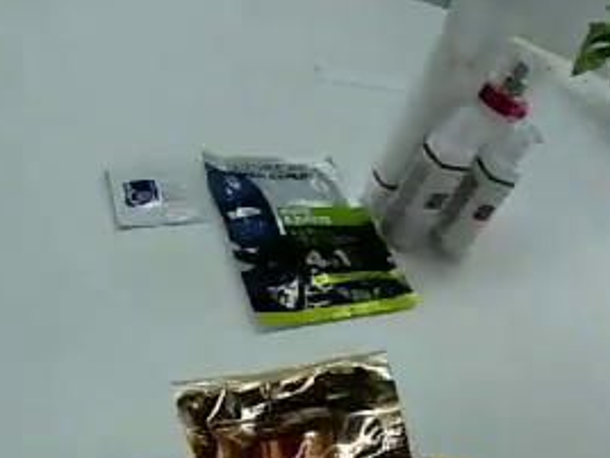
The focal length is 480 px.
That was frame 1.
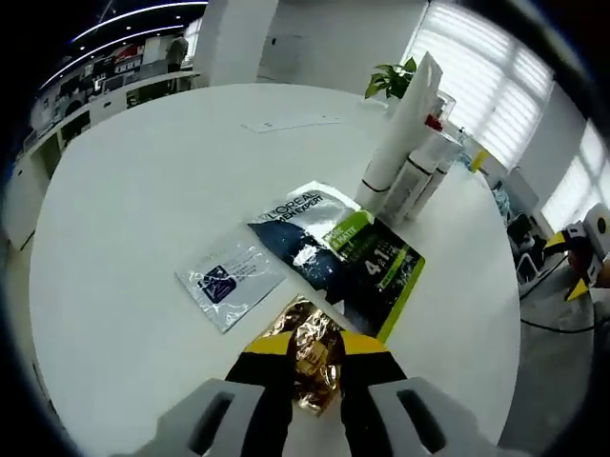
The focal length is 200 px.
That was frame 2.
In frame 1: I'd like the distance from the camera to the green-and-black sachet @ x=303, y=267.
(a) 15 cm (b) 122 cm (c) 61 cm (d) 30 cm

(d)

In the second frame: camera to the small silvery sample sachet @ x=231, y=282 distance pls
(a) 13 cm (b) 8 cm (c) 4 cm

(a)

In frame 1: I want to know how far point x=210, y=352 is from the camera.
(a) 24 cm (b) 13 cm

(a)

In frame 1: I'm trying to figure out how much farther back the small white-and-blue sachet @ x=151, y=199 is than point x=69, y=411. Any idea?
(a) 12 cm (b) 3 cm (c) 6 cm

(a)

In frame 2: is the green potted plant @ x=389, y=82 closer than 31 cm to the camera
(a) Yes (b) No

(b)

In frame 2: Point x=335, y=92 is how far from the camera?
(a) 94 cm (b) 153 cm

(a)

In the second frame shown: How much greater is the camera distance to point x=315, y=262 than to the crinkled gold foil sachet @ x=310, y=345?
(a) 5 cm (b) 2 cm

(a)

